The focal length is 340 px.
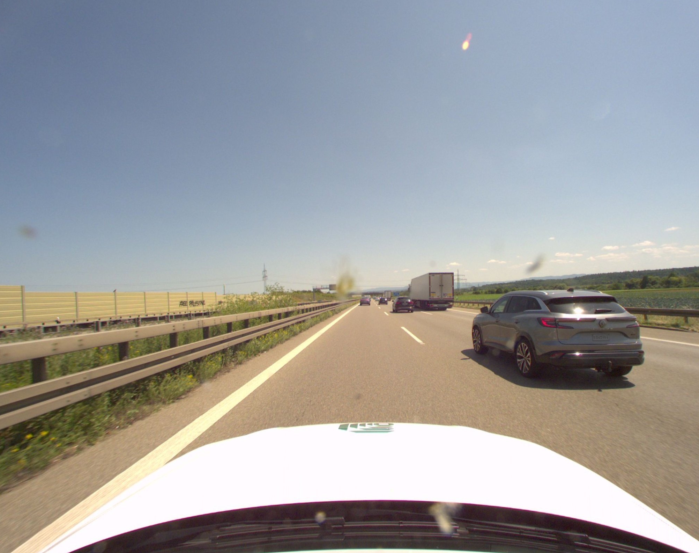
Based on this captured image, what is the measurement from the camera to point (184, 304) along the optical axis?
2076 inches

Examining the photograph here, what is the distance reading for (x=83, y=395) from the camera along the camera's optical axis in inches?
153

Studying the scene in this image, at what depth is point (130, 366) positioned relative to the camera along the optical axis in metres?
4.68

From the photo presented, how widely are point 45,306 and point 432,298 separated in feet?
115

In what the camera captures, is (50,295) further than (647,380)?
Yes

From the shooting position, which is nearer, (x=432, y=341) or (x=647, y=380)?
(x=647, y=380)

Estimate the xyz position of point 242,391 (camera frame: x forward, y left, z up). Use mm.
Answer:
(5630, 1771, -1901)

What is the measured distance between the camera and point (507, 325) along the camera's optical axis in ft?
22.5

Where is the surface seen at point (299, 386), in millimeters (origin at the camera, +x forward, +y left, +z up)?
(5926, 871, -1917)

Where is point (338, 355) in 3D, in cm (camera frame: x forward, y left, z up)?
(898, 28, -209)

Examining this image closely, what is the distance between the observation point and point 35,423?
3.53m

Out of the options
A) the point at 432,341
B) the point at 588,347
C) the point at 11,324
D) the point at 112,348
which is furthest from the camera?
the point at 11,324

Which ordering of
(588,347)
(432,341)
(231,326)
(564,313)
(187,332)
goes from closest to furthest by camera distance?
(588,347) < (564,313) < (187,332) < (231,326) < (432,341)

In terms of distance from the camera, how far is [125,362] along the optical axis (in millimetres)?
5032

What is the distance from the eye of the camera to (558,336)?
5.06 meters

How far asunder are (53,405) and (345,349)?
7214 millimetres

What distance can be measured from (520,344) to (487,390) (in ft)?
5.40

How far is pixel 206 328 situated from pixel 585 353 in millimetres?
7413

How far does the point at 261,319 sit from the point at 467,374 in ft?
22.6

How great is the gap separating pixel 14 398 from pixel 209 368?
3510mm

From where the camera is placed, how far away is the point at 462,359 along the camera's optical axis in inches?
308

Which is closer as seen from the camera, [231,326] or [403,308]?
[231,326]

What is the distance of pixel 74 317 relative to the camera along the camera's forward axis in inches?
1318
